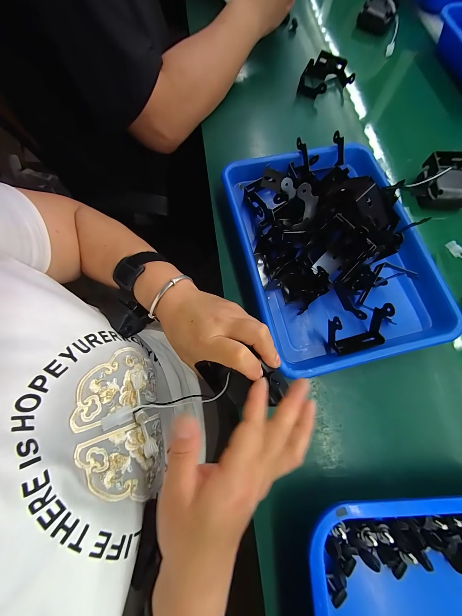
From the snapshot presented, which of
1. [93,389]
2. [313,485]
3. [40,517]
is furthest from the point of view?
[313,485]

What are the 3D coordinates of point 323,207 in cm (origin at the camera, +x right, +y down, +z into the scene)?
(11.1, -12.1, 27.1)

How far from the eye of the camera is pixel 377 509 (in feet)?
0.677

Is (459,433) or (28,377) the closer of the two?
(28,377)

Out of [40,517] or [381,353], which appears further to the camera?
[381,353]

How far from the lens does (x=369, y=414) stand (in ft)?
0.887

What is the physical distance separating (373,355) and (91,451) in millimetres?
299

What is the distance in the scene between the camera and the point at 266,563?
9.22 inches

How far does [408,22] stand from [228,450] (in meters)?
0.918

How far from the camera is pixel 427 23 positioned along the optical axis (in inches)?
19.52

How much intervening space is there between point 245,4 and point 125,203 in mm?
439

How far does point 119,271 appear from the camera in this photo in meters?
0.253

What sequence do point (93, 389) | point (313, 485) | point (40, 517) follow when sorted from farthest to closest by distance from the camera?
point (313, 485), point (93, 389), point (40, 517)

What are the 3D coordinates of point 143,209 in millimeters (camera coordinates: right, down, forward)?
(-236, -264, 609)

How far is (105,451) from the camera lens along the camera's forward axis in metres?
0.186

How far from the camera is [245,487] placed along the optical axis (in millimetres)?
148

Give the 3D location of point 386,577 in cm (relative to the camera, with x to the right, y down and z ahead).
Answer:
(16.0, 27.8, 23.2)

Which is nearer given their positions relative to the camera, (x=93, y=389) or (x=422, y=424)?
(x=93, y=389)

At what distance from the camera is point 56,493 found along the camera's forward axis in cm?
15.4

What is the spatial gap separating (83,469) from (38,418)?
0.168 ft

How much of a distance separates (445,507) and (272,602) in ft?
0.641

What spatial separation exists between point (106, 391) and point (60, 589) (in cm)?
11.7

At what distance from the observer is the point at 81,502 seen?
0.159 metres
